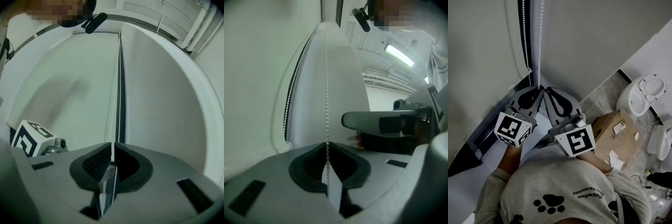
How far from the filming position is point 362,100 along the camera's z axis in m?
0.186

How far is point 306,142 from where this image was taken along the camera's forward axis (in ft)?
0.468

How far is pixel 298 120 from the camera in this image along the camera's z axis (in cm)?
15.0

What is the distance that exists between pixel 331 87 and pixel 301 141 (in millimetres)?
168

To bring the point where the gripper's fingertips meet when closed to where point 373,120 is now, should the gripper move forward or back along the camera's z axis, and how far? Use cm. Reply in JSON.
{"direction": "back", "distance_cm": 3.4}

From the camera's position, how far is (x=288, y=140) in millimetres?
132

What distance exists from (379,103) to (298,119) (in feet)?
7.933

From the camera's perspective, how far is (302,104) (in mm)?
160

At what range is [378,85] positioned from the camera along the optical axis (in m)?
2.058

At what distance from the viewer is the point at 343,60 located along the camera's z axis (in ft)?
0.712

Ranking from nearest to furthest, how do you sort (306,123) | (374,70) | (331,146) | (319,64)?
1. (331,146)
2. (306,123)
3. (319,64)
4. (374,70)

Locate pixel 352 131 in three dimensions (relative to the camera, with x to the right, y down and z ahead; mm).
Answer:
(41, 48, 162)

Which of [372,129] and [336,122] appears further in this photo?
[336,122]

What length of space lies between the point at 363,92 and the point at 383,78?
89.10 inches

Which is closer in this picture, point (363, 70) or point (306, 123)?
point (306, 123)

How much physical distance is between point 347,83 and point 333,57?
0.136m

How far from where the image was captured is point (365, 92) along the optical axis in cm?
19.3

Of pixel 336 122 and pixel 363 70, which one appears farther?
pixel 363 70

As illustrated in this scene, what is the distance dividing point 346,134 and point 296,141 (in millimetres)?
128

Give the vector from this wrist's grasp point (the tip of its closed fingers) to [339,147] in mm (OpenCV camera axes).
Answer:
(15, -1, -23)

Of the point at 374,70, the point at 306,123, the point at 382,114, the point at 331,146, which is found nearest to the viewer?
the point at 382,114

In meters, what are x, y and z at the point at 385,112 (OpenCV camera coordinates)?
(0.061, 0.000, 0.074)

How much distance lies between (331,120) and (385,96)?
2.775 meters

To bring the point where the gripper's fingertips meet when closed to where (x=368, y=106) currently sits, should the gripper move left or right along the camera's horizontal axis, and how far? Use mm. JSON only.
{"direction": "right", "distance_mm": 103}

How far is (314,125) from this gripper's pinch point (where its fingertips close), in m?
0.063

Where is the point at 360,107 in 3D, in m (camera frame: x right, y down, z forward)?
(0.068, -0.014, 0.180)

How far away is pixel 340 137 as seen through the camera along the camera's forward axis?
15.5 cm
